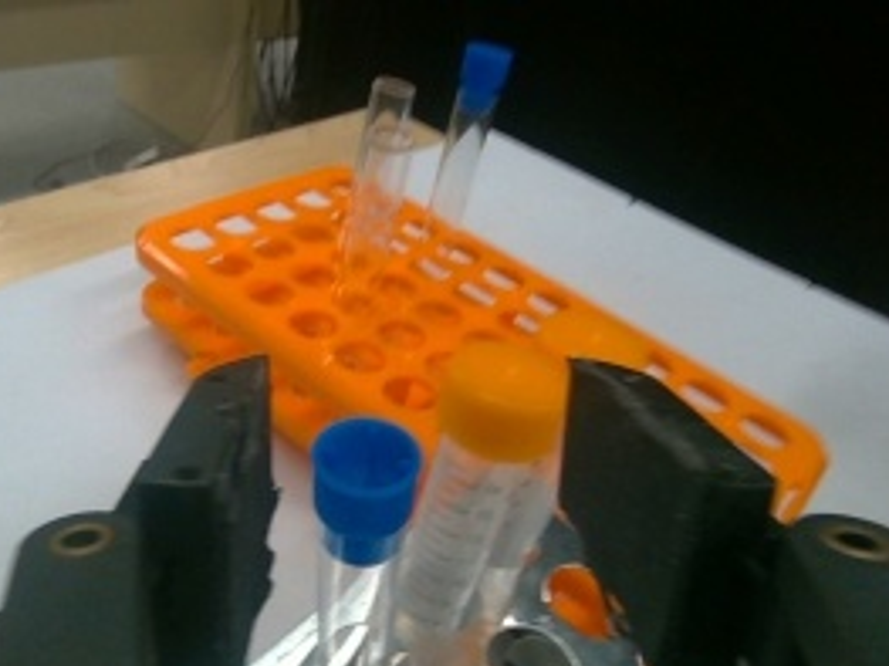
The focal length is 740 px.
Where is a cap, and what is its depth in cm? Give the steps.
Pixel: (505, 383)
Edges: (444, 392), (561, 411)
Size in pixels = √((561 − 444)² + (411 − 392)²) = 119 px
Physical size ≈ 1.9 cm
Distance = focal length × physical size ÷ size in pixels = 740 × 1.9 ÷ 119 = 11.8 cm
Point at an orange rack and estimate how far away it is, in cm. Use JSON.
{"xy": [238, 255], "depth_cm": 28.4}
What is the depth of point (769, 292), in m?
0.42
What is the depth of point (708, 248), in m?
0.45
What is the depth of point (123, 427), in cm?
27.3
